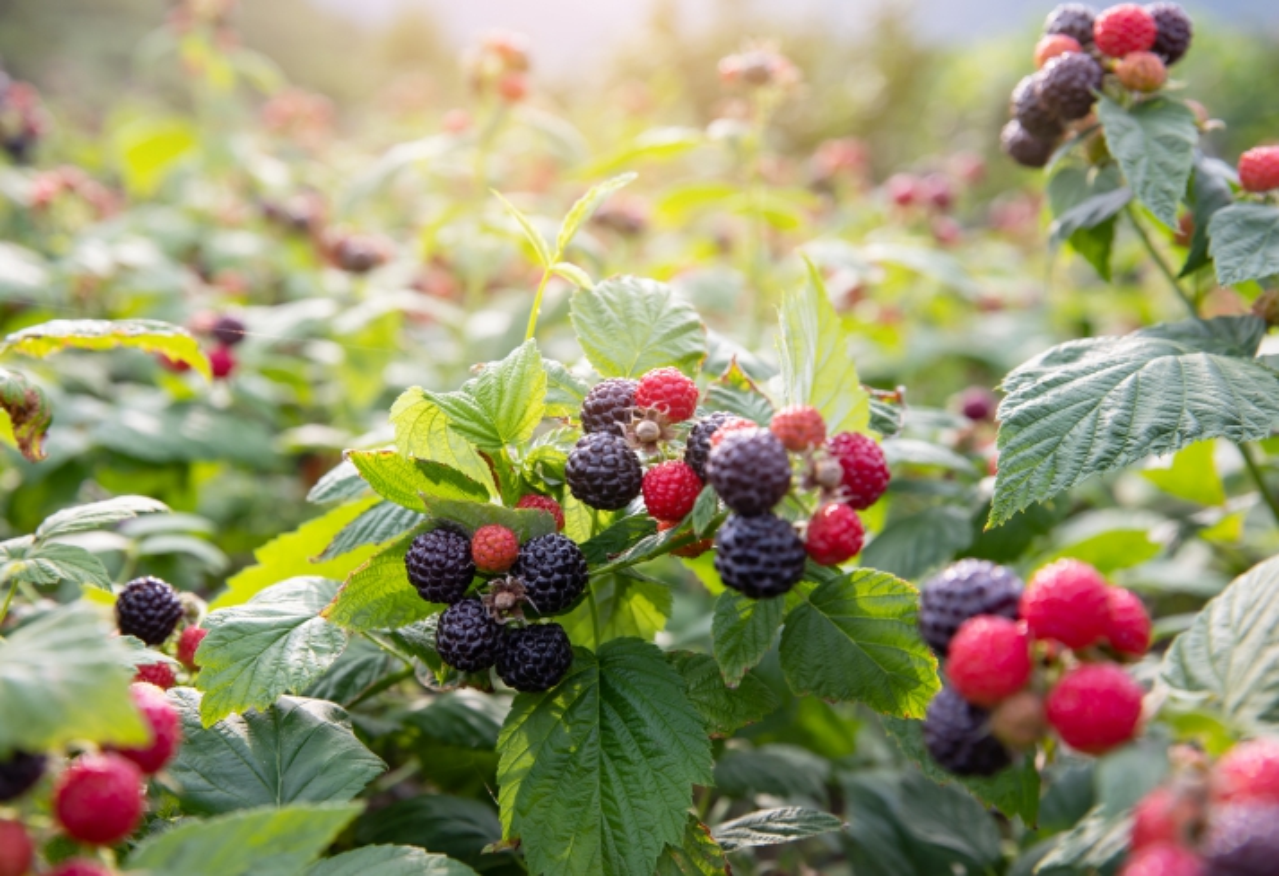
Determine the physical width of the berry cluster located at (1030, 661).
about 3.5cm

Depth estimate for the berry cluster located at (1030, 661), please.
about 19.9cm

